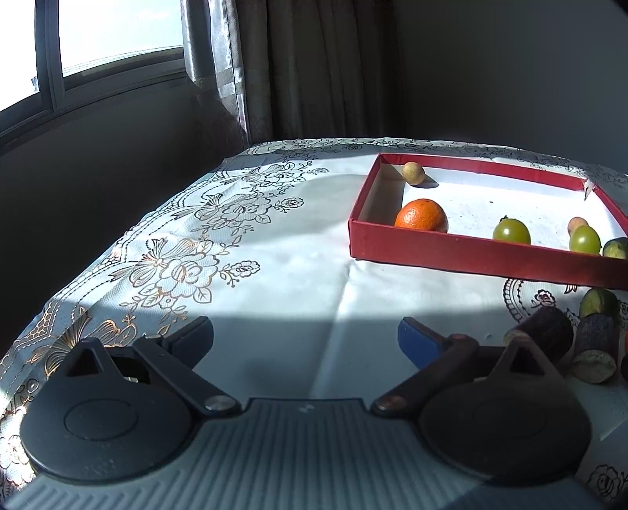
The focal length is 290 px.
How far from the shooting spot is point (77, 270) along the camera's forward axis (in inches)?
21.98

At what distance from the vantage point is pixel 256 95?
0.612 m

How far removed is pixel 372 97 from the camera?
40.23 inches

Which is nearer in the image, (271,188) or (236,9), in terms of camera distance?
(271,188)

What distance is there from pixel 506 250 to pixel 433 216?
6.1cm

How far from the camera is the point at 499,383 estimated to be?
2.29 inches

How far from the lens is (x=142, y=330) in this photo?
0.602ft

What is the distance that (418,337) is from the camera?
0.114 metres

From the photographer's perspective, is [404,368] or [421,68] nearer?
[404,368]

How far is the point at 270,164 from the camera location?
0.474 m

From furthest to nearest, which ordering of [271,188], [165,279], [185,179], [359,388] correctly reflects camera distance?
[185,179] > [271,188] > [165,279] > [359,388]

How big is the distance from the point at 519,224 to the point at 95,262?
16.95 inches

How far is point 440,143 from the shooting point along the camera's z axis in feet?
1.701

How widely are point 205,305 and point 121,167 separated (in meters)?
0.594

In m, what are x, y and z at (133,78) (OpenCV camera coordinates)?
(-0.429, -0.424, 0.542)

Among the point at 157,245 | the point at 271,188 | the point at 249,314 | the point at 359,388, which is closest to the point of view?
the point at 359,388

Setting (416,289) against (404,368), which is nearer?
(404,368)

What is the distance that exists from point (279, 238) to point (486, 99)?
1.198 m

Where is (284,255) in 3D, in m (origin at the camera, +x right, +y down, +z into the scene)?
(-0.018, 0.006, 0.246)

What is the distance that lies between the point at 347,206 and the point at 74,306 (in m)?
0.299

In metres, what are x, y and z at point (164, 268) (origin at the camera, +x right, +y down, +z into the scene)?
(-0.130, 0.019, 0.247)

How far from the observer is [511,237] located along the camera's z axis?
0.610 ft

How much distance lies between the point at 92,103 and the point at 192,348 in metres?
0.708
